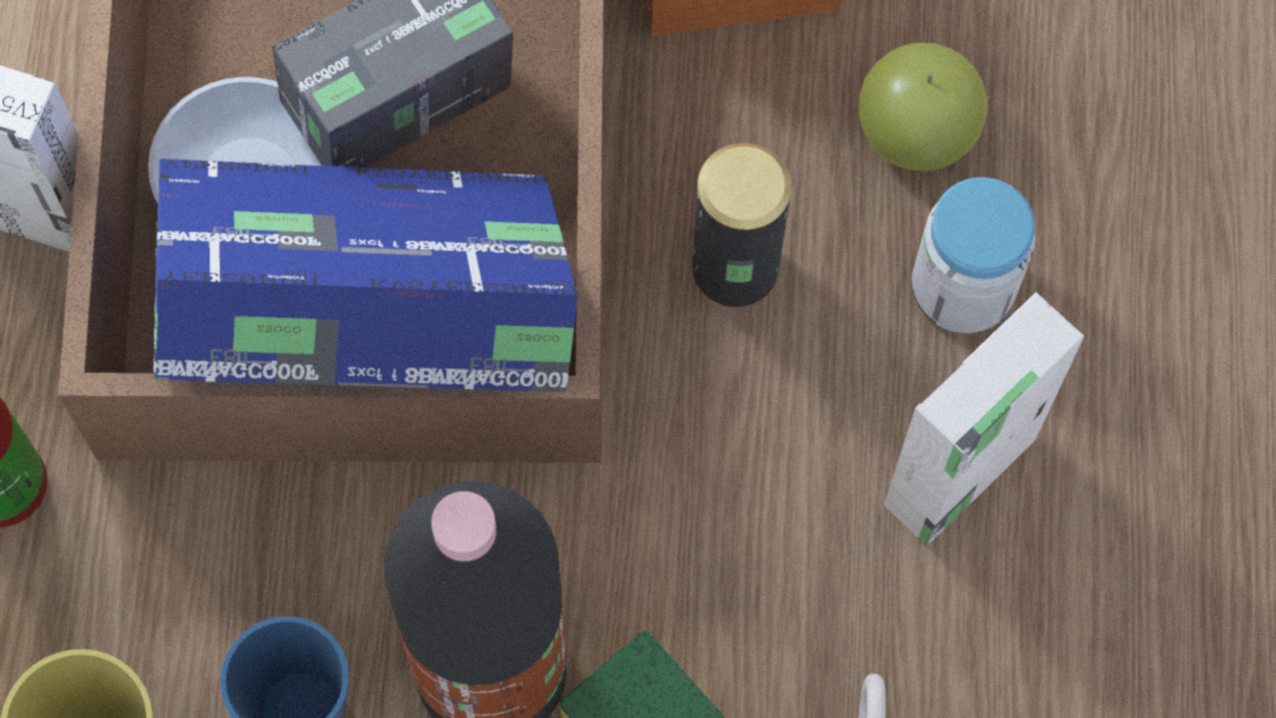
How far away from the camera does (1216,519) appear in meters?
1.630

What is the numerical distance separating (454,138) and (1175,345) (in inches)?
18.12

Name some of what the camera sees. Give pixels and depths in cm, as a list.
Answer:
- bottle [478,602]: 133.9 cm

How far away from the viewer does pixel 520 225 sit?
5.130ft

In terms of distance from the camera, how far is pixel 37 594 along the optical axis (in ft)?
5.279

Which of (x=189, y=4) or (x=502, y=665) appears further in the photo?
(x=189, y=4)

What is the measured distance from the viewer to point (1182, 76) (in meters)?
1.726

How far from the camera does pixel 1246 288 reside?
1679 millimetres

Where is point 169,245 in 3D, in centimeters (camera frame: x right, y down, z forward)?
(-25.4, -6.1, 149.2)

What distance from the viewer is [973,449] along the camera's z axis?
4.812ft

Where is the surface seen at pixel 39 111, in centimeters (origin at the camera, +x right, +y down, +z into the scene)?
(-33.1, -13.7, 152.1)

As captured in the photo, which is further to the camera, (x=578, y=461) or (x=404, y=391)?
(x=578, y=461)

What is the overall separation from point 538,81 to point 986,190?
0.304 metres

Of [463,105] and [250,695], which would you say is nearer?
[250,695]

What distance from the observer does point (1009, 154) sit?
1.707 metres

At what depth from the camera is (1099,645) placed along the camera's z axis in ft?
5.261

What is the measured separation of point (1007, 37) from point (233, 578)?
1.930ft

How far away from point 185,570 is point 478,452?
18.5 centimetres
